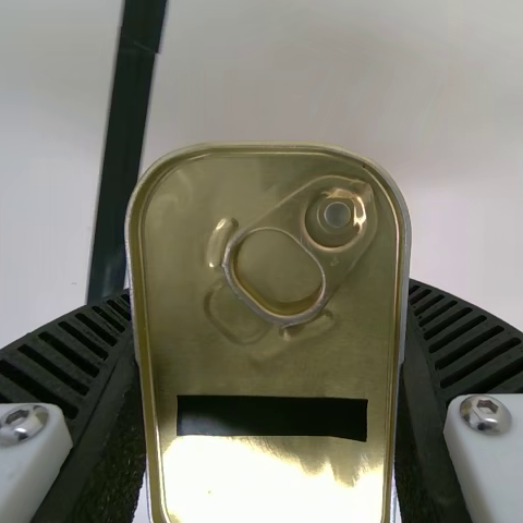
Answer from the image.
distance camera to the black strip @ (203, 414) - 9 cm
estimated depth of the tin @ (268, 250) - 8 cm
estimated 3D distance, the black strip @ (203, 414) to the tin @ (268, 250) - 4 cm
